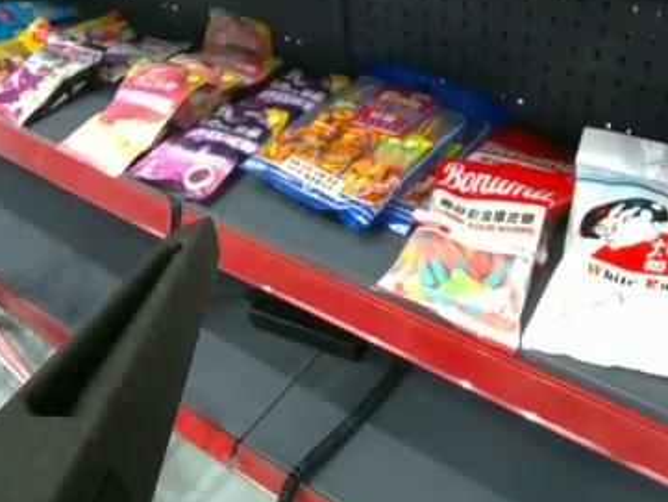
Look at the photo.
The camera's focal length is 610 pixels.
Question: Depth-wise, which is further back, the spot at pixel 12,158 or the white candy bag seen at 637,262?
Answer: The spot at pixel 12,158.

Question: Need to know the nearer one: the spot at pixel 639,160 or the spot at pixel 232,34.
Answer: The spot at pixel 639,160.

Question: The spot at pixel 576,356 vs the spot at pixel 4,176: is the first one farther from the camera? Answer yes or no.
Answer: No.

Question: From the camera's point of view, how much farther is the spot at pixel 278,4 than the spot at pixel 591,202? No need to be exact.
Answer: Roughly 296 millimeters.

Question: Depth estimate for the red-and-white gummy bag seen at 472,252, please. No need to be exact.
Answer: Roughly 505 millimeters.

Question: Give me the direct distance from the white candy bag seen at 637,262 to the spot at pixel 576,356. No need to be exact.
Answer: Roughly 93 millimeters.

